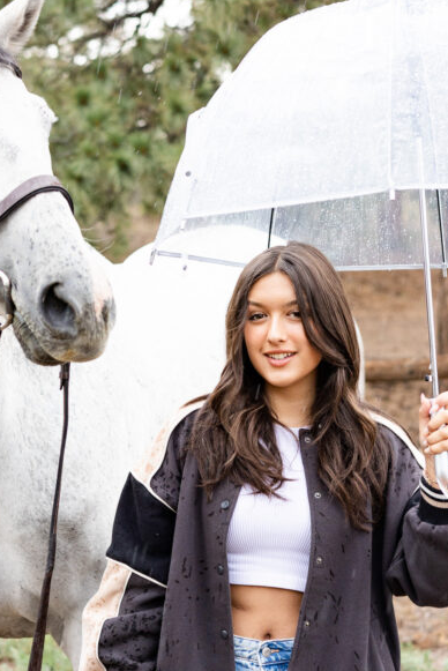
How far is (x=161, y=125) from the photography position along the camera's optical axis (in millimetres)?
6590

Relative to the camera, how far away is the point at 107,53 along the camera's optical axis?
7.01 m

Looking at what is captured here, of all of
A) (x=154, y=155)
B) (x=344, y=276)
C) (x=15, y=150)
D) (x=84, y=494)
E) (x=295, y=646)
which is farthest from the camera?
(x=344, y=276)

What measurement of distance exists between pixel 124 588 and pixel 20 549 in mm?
677

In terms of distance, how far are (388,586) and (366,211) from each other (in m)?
1.17

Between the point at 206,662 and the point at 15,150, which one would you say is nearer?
the point at 206,662

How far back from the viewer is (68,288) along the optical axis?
2.01m

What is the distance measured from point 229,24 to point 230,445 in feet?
14.8

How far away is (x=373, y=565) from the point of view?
186 centimetres

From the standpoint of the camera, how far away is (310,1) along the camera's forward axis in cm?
596

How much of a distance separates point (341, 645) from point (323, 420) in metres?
0.39

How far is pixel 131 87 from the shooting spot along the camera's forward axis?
22.4 feet

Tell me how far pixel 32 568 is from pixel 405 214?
1345 mm

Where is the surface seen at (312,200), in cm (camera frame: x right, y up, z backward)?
(17, 26, -192)

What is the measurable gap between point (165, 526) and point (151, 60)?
541 centimetres

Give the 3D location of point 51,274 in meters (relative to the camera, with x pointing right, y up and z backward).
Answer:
(-0.34, 0.12, -2.02)

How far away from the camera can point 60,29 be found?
6.50 m

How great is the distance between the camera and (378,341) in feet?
46.3

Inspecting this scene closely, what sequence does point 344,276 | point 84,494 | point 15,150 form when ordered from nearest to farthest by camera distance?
point 15,150 < point 84,494 < point 344,276

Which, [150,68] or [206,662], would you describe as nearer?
[206,662]

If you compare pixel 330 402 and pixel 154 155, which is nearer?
pixel 330 402

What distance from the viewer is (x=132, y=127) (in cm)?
669

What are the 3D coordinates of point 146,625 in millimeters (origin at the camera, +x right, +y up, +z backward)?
(-140, -518, -1836)
